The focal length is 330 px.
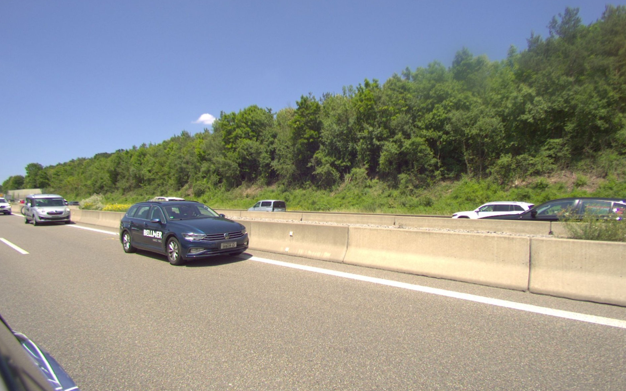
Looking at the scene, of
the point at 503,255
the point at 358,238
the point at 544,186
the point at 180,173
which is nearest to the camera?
the point at 503,255

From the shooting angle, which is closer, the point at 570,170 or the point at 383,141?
the point at 570,170

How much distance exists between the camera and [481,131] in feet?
105

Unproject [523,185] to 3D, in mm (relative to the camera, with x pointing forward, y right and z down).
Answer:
(30526, 19111, -872)

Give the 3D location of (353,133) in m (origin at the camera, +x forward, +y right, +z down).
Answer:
(46.09, 5.53, -8.28)

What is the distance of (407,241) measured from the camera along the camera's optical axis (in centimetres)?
662

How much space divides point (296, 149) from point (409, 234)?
4406 centimetres

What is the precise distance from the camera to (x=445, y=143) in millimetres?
35397

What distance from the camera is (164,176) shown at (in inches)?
3074

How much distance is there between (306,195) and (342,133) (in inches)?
386

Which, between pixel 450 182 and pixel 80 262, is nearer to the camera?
pixel 80 262

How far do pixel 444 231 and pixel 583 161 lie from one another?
3010 centimetres

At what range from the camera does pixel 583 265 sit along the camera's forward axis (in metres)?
4.84

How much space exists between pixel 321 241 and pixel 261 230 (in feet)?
7.33

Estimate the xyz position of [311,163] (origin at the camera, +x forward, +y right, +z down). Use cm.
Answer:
(5015, -30, -467)

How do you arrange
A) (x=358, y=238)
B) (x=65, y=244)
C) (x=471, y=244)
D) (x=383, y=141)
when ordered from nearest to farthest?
(x=471, y=244) < (x=358, y=238) < (x=65, y=244) < (x=383, y=141)

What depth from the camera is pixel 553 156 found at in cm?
2981

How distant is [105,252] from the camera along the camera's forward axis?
945 centimetres

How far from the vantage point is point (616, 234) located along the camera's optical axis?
5307 mm

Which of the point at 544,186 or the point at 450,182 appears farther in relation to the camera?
the point at 450,182

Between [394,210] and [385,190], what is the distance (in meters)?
5.93

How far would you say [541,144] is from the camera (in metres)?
31.3

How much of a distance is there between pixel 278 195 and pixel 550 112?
33390mm
